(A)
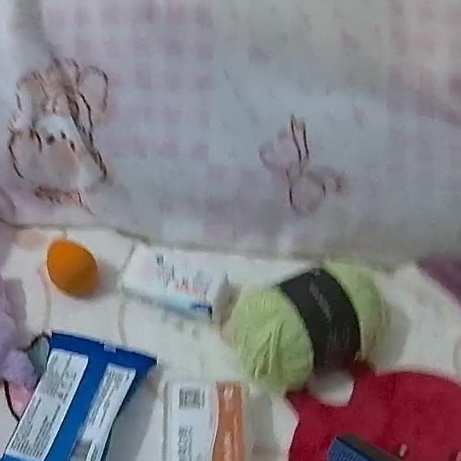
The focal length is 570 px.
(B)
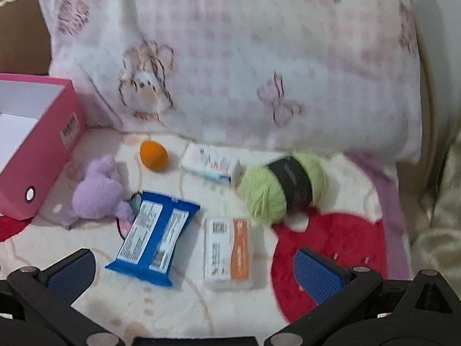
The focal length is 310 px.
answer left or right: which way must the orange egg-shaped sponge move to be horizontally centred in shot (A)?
right
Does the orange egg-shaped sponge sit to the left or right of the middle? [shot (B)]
left
